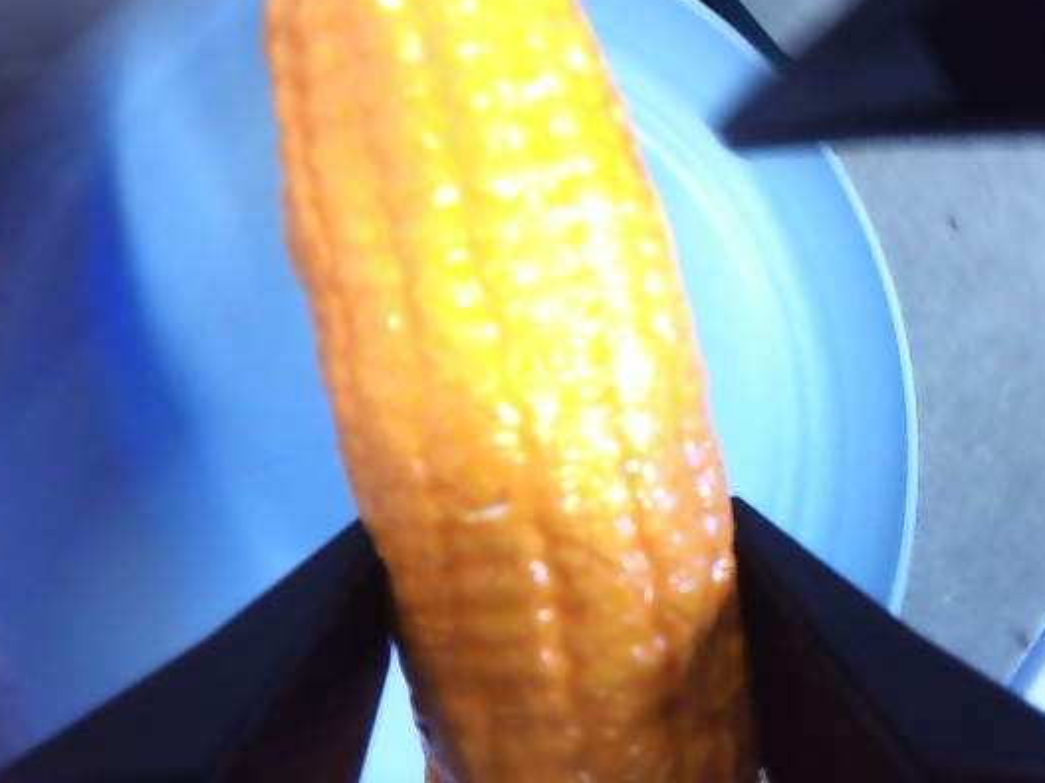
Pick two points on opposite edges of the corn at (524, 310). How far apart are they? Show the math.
Actual span ≈ 4.1 cm
Opposite edges: (322, 362), (678, 271)
Span in pixels = √((678 − 322)² + (362 − 271)²) = 367 px
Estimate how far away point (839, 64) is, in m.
0.215
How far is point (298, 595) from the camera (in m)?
0.095
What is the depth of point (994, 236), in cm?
38.3
